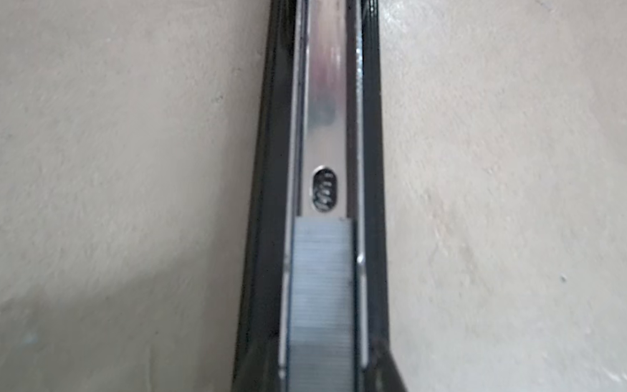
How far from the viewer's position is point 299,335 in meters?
0.10

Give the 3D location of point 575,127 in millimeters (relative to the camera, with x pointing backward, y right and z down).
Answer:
(-158, 87, -22)

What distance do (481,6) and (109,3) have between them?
0.404 feet

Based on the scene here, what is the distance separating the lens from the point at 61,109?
129mm

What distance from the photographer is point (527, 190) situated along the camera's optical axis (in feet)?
0.49

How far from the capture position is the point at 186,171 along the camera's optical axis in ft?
0.43

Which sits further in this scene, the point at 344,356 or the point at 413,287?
the point at 413,287

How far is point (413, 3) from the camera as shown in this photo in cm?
15.6

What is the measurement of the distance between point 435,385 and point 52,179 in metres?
0.11

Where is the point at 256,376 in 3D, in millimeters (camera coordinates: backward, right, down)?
(-81, -9, 25)

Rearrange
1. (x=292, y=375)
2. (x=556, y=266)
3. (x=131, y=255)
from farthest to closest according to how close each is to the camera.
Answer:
(x=556, y=266) > (x=131, y=255) > (x=292, y=375)

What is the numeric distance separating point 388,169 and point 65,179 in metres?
0.09

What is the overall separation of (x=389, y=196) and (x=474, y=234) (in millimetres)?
27

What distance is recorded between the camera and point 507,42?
16.0 cm

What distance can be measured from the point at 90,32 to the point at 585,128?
0.16 meters

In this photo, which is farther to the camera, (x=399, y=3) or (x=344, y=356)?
(x=399, y=3)

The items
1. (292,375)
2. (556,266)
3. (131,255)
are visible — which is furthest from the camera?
(556,266)

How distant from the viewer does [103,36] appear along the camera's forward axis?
0.13 meters

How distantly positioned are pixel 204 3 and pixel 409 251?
0.09 meters

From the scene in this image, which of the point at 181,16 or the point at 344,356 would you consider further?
the point at 181,16

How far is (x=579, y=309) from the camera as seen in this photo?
146 millimetres

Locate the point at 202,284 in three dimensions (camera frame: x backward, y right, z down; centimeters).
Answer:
(-12.8, -2.8, 1.9)

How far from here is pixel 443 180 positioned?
146 mm
